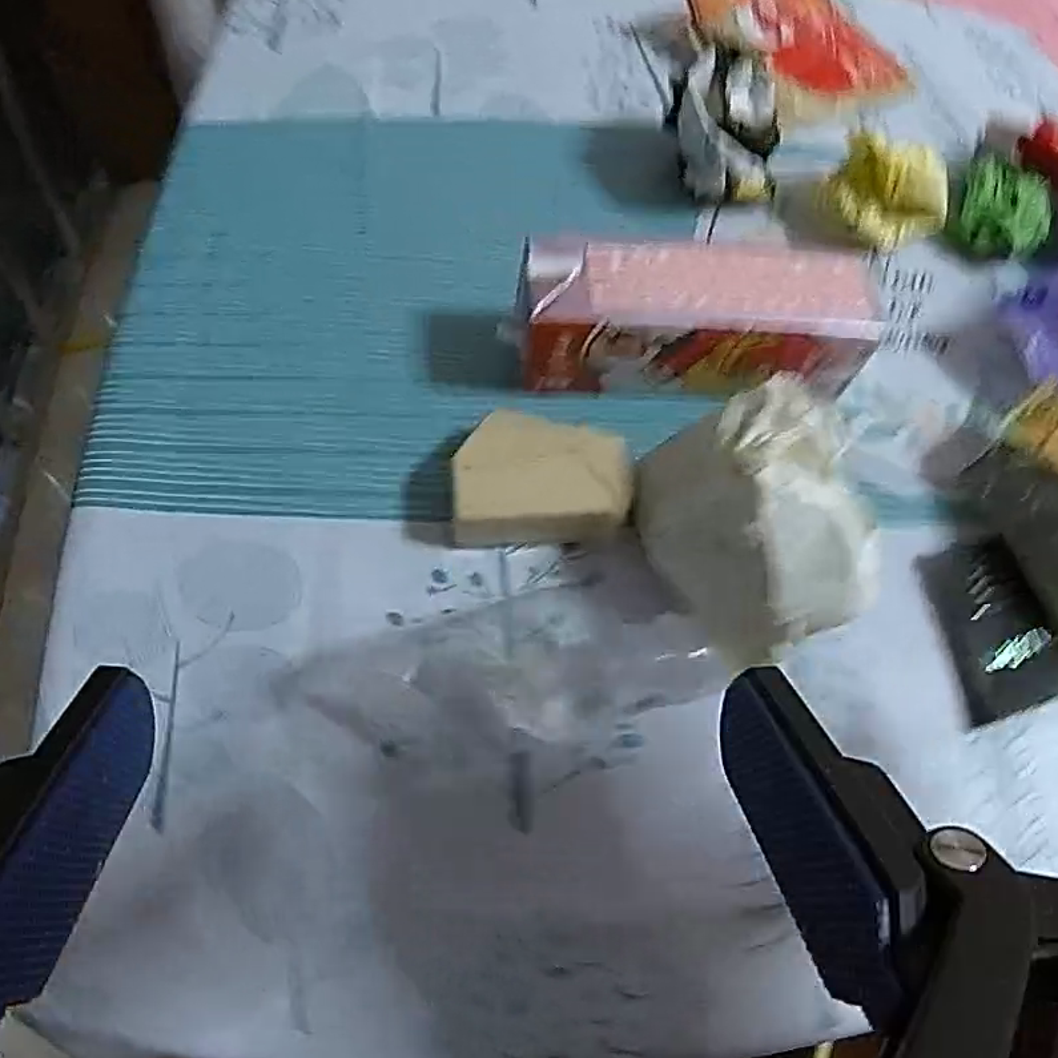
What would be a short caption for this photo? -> Gripper over a cluttered table
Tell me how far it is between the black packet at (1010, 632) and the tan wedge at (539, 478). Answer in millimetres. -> 198 mm
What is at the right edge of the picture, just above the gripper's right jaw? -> It's a dark, flat item with a shiny patch, perhaps a packet.
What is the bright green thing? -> It looks like a crumpled ball of green paper or similar material.
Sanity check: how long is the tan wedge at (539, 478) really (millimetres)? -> 61 mm
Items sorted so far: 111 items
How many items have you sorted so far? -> 111 items
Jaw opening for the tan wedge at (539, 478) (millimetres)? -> 43 mm
